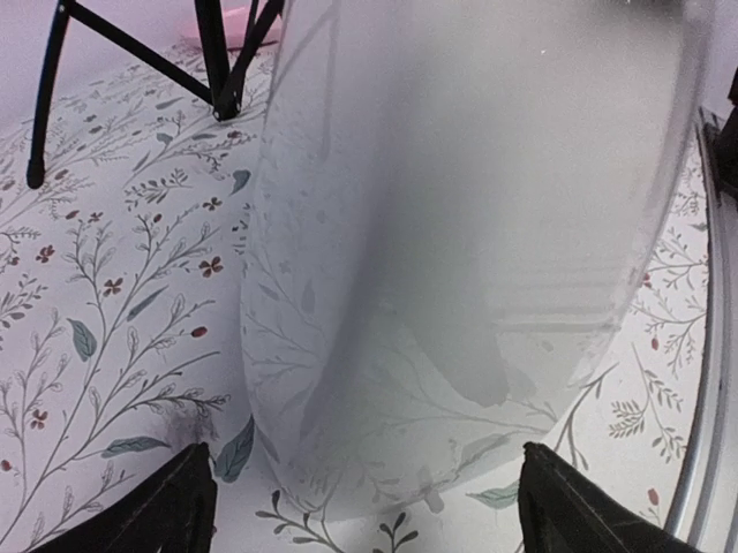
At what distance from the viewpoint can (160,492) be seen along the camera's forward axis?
0.216 feet

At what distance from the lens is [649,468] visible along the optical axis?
13.5cm

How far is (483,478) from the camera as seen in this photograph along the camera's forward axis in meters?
0.140

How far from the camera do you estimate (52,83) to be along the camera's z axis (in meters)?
0.207

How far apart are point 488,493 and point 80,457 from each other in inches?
7.09

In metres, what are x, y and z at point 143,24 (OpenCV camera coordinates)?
(-0.336, -0.374, 0.450)

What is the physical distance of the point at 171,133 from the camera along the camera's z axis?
30.2 centimetres

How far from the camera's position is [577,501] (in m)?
0.062

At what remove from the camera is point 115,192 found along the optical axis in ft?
0.821

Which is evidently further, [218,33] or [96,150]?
[96,150]

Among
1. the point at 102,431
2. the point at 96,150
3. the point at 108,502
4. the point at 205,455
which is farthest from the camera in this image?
the point at 96,150

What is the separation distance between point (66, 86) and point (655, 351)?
2.299ft

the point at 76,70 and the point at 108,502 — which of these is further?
the point at 76,70

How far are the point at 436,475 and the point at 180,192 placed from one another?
0.765 feet

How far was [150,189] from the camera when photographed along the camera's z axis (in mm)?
252

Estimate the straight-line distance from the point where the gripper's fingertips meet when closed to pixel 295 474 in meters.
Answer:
0.060

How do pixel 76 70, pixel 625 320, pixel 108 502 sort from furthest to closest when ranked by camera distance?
pixel 76 70, pixel 625 320, pixel 108 502

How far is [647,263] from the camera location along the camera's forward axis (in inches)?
8.56

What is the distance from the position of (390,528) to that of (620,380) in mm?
133

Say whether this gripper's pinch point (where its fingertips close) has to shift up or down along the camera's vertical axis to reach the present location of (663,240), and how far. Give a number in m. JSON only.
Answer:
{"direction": "up", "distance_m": 0.075}

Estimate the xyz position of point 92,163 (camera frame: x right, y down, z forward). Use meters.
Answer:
(-0.237, -0.094, 0.277)

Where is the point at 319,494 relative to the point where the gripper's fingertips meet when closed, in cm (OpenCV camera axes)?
(-1.8, 3.5, 4.1)

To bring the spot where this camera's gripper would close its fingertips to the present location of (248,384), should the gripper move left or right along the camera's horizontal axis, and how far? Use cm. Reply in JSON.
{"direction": "left", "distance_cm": 5.2}

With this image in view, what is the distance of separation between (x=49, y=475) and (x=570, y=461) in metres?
0.238

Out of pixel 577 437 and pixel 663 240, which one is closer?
pixel 577 437

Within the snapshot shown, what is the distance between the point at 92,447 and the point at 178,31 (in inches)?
24.35

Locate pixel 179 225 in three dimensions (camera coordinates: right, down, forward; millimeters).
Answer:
(-117, -29, 228)
